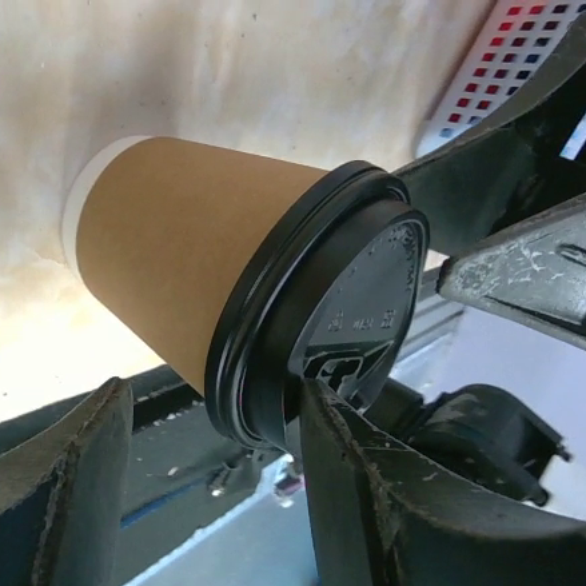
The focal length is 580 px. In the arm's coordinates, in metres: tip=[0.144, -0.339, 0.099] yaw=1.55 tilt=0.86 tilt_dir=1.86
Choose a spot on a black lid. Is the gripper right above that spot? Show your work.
Black lid: pixel (315, 317)
Going straight down, the gripper lands at: (179, 373)
Offset right in the picture ≈ 0.016 m
Offset up in the picture ≈ 0.024 m
Picture right, in the arm's axes = (cos(yaw), sin(yaw)) = (cos(1.55), sin(1.55)) = (0.021, 1.000)
Picture up, in the arm's axes = (-sin(yaw), cos(yaw)) = (-1.000, 0.021)
Move = offset right × picture right + offset up × picture up = 0.016 × (0.021, 1.000) + 0.024 × (-1.000, 0.021) = (-0.024, 0.017) m
New position = tip + move = (0.144, -0.339) + (-0.024, 0.017) = (0.120, -0.322) m
Length of the move = √((-0.024)² + 0.017²) = 0.029 m
Lined up (within 0.02 m)? 0.029 ≥ 0.02, so no
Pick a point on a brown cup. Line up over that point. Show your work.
Brown cup: pixel (178, 203)
Going straight down, the gripper lands at: (179, 373)
Offset right in the picture ≈ 0.023 m
Offset up in the picture ≈ 0.034 m
Picture right, in the arm's axes = (cos(yaw), sin(yaw)) = (cos(1.55), sin(1.55)) = (0.021, 1.000)
Picture up, in the arm's axes = (-sin(yaw), cos(yaw)) = (-1.000, 0.021)
Move = offset right × picture right + offset up × picture up = 0.023 × (0.021, 1.000) + 0.034 × (-1.000, 0.021) = (-0.034, 0.024) m
New position = tip + move = (0.144, -0.339) + (-0.034, 0.024) = (0.110, -0.315) m
Length of the move = √((-0.034)² + 0.024²) = 0.042 m
Lined up already (within 0.02 m)? 0.042 ≥ 0.02, so no
